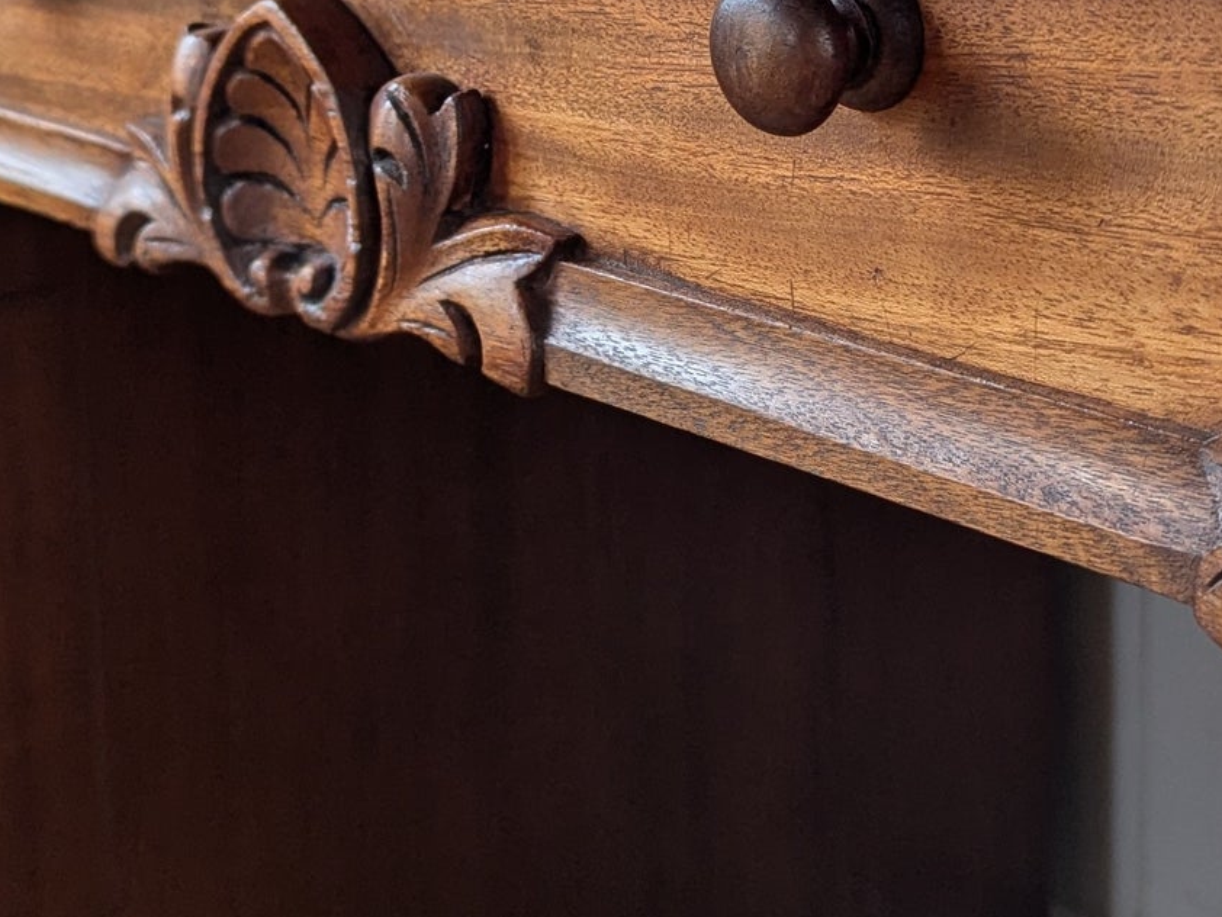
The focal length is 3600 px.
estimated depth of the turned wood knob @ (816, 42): 77 cm
